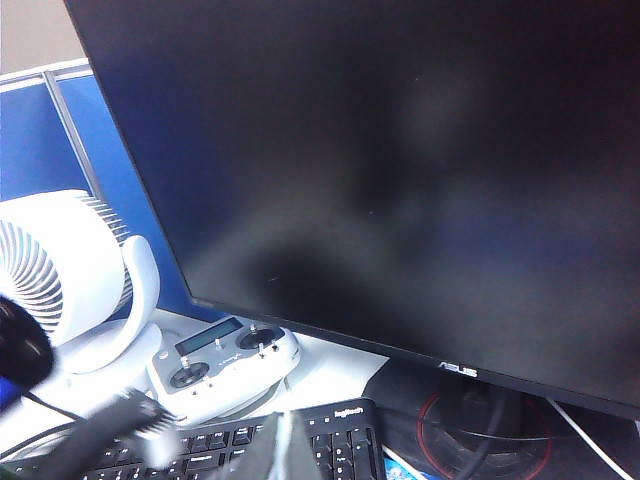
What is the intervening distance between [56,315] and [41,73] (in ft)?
1.30

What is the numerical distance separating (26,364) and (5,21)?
90.8 cm

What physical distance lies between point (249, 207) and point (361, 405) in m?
0.24

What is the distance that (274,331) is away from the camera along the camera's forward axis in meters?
0.57

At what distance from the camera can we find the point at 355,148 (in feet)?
0.96

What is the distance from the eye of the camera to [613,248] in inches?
9.40

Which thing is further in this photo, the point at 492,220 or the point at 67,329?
the point at 67,329

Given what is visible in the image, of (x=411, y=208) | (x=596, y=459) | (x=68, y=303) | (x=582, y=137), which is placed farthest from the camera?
(x=68, y=303)

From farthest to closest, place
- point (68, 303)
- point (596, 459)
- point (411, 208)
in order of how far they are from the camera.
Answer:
point (68, 303) → point (596, 459) → point (411, 208)

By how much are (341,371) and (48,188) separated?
0.55m

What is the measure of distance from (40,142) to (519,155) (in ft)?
2.40

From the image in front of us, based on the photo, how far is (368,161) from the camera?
0.29 metres

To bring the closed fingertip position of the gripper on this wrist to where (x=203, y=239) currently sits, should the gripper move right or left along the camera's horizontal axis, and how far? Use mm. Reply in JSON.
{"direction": "left", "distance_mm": 109}

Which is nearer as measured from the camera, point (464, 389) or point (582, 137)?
point (582, 137)

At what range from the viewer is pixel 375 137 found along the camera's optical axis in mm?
281

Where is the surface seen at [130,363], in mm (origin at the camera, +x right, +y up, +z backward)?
(-286, -183, -670)

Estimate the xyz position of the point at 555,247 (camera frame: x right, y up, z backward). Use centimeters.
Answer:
(12.8, -0.5, -25.5)

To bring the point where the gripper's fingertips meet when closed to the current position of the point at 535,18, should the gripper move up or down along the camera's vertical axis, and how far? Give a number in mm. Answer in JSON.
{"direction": "up", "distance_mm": 136}

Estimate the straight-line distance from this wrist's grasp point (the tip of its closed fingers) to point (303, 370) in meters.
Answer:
0.50

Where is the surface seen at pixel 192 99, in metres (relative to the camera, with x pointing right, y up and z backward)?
(-0.102, 0.106, -0.349)

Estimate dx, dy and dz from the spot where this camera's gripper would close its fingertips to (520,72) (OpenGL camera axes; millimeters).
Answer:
(103, 117, -124)

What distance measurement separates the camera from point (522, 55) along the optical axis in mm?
216

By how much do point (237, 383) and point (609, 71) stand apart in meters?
0.45

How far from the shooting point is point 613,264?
0.24 metres

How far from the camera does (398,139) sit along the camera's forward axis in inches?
10.75

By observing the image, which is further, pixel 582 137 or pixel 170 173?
pixel 170 173

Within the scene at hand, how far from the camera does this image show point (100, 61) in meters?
0.38
